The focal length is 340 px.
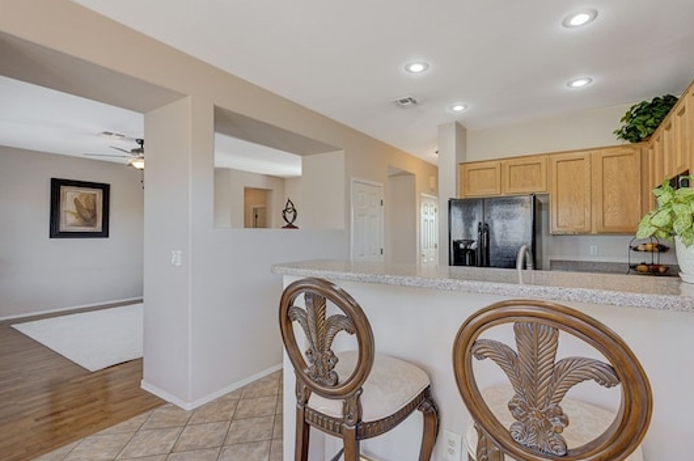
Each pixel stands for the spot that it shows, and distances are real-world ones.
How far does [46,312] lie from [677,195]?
7.36 meters

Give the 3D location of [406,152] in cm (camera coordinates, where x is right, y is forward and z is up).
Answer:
(96, 531, 122)

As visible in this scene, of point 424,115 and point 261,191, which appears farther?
point 261,191

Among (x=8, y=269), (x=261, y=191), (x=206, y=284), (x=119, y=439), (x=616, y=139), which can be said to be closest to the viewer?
(x=119, y=439)

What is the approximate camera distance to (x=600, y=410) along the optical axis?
3.26ft

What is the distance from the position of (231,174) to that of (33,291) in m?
3.63

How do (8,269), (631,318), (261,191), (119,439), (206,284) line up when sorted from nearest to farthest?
(631,318) < (119,439) < (206,284) < (8,269) < (261,191)

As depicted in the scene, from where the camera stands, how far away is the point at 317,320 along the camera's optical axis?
118cm

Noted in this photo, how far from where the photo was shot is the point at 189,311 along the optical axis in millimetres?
2623

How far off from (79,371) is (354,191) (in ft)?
10.5

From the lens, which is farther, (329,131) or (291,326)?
(329,131)

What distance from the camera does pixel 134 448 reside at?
2145mm

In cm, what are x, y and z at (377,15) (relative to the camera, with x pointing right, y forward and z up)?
(19, 202, 128)

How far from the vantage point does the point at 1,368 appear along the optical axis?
3431 millimetres

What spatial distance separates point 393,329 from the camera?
5.17 feet

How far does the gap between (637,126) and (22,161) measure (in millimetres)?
7870

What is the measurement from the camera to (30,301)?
5529 millimetres

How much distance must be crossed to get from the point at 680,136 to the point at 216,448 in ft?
12.0

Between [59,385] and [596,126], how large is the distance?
5.61 m

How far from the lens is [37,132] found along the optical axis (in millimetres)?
4635

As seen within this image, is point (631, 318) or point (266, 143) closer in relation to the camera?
point (631, 318)

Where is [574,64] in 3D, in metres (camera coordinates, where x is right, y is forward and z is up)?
(1.76, 2.51, 1.28)

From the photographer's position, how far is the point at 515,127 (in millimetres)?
4009
